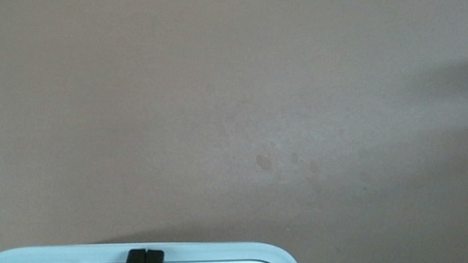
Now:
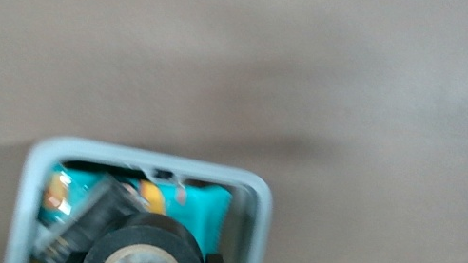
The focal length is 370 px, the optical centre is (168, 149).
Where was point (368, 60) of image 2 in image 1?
[424, 65]
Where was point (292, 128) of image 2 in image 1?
[346, 172]
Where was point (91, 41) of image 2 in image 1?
[77, 135]
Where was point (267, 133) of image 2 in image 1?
[313, 186]
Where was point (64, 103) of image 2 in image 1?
[59, 208]
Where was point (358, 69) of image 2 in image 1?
[414, 80]
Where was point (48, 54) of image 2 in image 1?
[35, 160]
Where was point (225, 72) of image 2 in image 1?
[239, 128]
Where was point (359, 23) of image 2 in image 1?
[395, 27]
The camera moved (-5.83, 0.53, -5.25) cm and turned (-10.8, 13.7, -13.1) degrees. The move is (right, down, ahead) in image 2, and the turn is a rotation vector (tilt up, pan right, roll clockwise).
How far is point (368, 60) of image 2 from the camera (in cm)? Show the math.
Same point in image 1: (424, 65)
Lens distortion: small
With the camera's turn undone = (424, 65) rotated by (10.8, -13.7, 13.1) degrees = (336, 51)
Disparity in x = 336 - 368 = -32 px
Pixels from centre = 336 - 168 = 168 px
Depth = (focal length * move right - pixels from centre * move ahead) / disparity = (370 * (-5.83) - 168 * (-5.25)) / (-32) = (-2157.1 - (-882)) / (-32) = -1275.1 / (-32) = 39.8 cm
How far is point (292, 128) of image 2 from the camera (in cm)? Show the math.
Same point in image 1: (346, 172)
Lens distortion: small
With the camera's turn undone = (346, 172) rotated by (10.8, -13.7, 13.1) degrees = (246, 130)
Disparity in x = 246 - 292 = -46 px
Pixels from centre = 246 - 168 = 78 px
Depth = (focal length * move right - pixels from centre * move ahead) / disparity = (370 * (-5.83) - 78 * (-5.25)) / (-46) = (-2157.1 - (-409.5)) / (-46) = -1747.6 / (-46) = 38.0 cm
